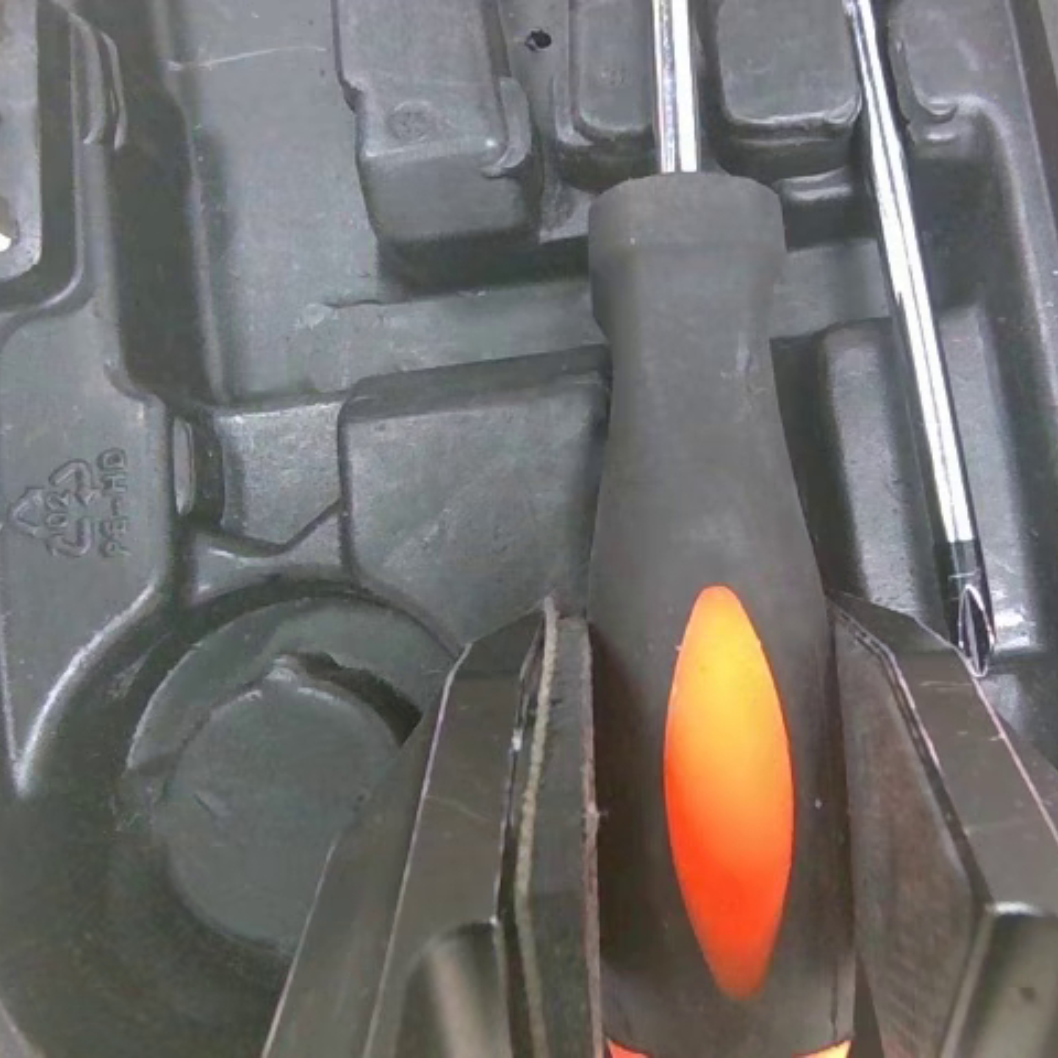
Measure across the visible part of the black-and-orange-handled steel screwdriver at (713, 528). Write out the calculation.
Physical size ≈ 2.1 cm
Opposite edges: (595, 533), (805, 525)
Apparent size = sqrt((805 - 595)^2 + (533 - 525)^2) = 210 px
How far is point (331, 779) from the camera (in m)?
0.101
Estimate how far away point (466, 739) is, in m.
0.068
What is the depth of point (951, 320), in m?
0.107
